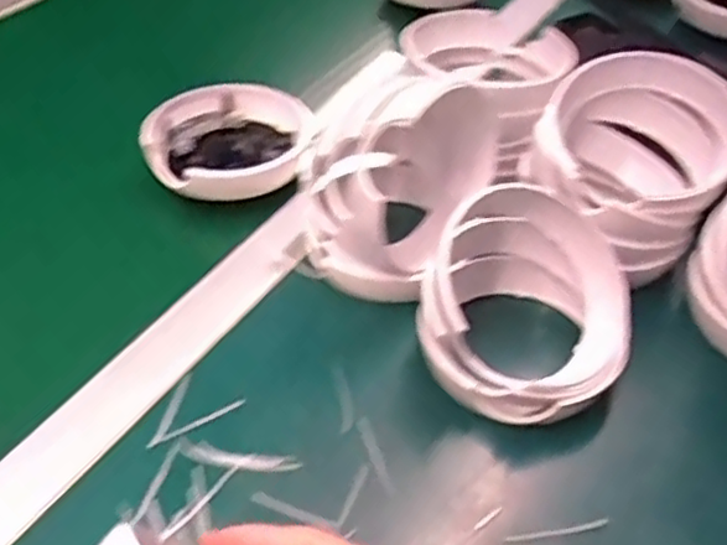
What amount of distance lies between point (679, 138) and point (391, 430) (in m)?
0.290

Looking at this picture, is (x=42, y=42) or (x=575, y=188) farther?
(x=42, y=42)

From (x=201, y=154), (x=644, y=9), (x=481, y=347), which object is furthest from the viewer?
(x=644, y=9)

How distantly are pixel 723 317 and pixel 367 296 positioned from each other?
0.711 feet

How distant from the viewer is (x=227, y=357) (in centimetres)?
47.4

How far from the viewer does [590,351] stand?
0.455 metres

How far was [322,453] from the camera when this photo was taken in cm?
42.2

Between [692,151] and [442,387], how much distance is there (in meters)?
0.246

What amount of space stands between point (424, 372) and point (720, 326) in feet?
0.602

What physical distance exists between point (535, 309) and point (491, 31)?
0.232 meters

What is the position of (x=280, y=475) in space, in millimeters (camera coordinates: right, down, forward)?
(-43, 104, 413)

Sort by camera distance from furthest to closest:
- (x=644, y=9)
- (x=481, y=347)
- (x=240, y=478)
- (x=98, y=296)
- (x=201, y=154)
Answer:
(x=644, y=9) > (x=98, y=296) > (x=201, y=154) > (x=481, y=347) > (x=240, y=478)

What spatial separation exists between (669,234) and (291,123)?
0.943 feet

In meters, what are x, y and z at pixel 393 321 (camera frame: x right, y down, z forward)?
(0.018, 0.030, 0.491)

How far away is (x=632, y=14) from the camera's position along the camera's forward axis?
32.90 inches

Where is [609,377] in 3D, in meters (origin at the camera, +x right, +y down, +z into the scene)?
(0.134, 0.057, 0.432)

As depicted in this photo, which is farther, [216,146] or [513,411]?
[216,146]

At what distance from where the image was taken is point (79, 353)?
2.292 ft

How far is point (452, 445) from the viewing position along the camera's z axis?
1.440 ft

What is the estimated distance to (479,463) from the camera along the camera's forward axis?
0.430 m

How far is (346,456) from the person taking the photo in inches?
16.55

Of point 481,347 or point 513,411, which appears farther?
point 481,347

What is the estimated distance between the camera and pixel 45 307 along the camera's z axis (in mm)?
698
